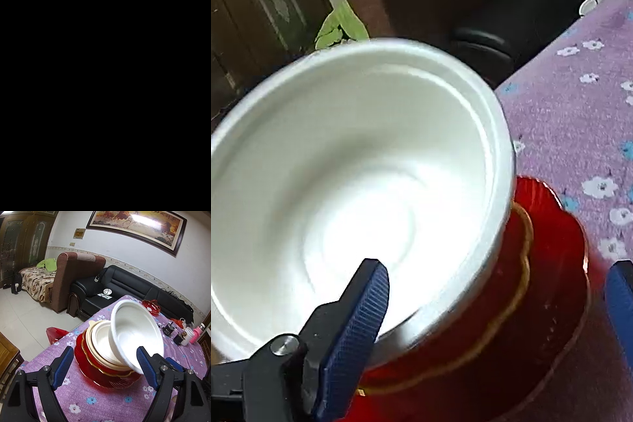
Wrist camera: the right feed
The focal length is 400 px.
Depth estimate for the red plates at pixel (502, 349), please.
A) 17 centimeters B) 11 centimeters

A)

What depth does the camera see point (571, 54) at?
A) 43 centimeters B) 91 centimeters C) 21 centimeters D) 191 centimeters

A)

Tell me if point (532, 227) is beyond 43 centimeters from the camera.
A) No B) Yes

A)

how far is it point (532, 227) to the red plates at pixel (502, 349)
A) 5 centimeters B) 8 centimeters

B)

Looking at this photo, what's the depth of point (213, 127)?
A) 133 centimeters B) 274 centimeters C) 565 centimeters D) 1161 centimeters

B)

